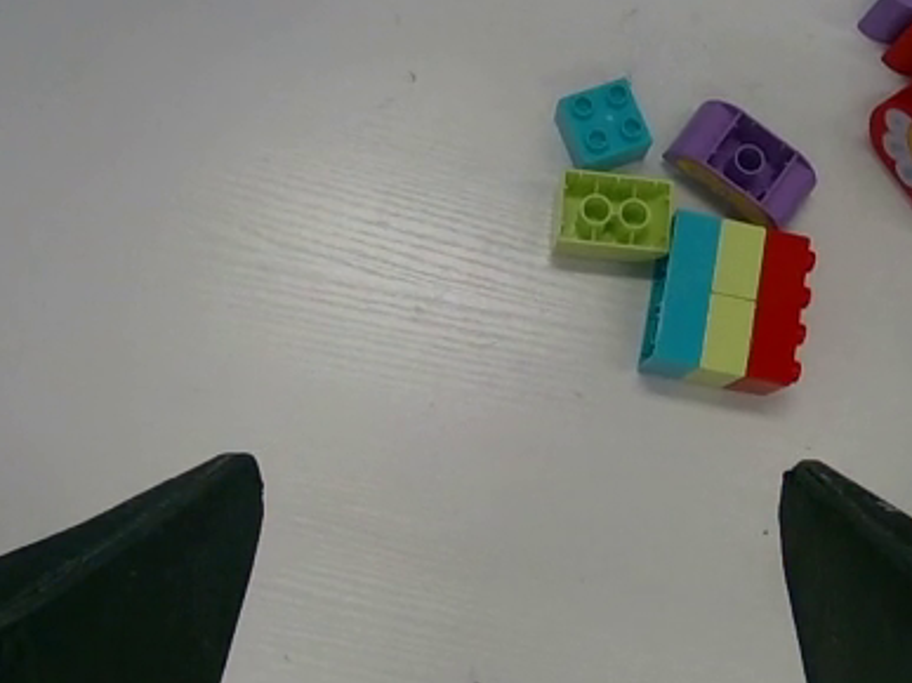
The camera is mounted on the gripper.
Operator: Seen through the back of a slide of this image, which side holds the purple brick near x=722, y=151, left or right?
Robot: left
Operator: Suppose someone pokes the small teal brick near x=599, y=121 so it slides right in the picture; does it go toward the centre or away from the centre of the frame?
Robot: away from the centre
